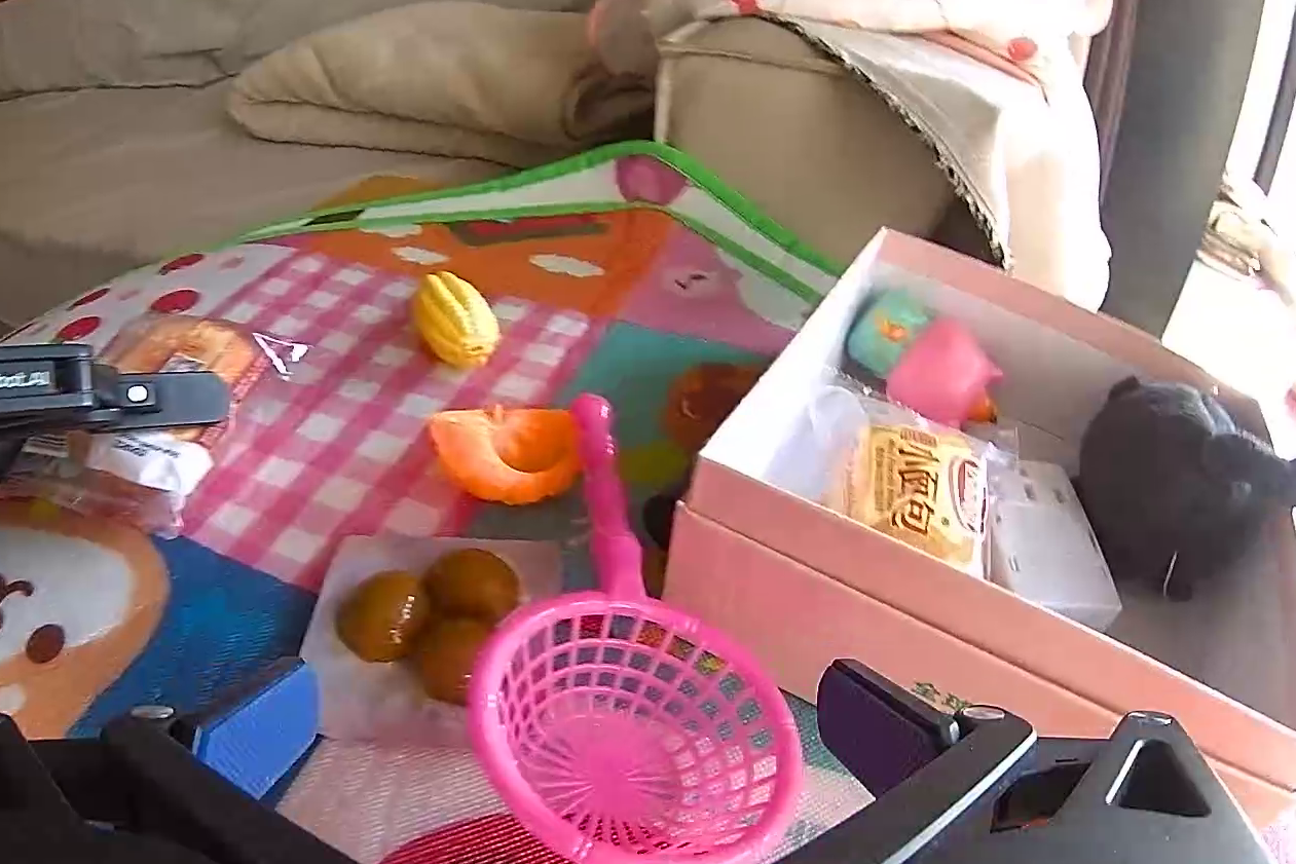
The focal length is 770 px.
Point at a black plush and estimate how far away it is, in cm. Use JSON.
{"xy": [1190, 479], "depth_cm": 20.1}
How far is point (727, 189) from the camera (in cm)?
44.2
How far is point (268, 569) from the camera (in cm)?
24.6
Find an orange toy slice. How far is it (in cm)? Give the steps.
Pixel: (509, 453)
Edges: (499, 405), (509, 505)
Apparent size = sqrt((509 - 499)**2 + (505 - 405)**2) = 100 px
Real size ~ 3.6 cm
Depth = focal length * real size / apparent size = 770 * 3.6 / 100 = 27.7 cm
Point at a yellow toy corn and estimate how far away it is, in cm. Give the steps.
Pixel: (456, 314)
Edges: (422, 344), (483, 297)
Apparent size = sqrt((483 - 422)**2 + (344 - 297)**2) = 77 px
Real size ~ 3.4 cm
Depth = focal length * real size / apparent size = 770 * 3.4 / 77 = 34.0 cm
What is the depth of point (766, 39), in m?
0.394
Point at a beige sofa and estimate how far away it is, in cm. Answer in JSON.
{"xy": [194, 98], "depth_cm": 106.3}
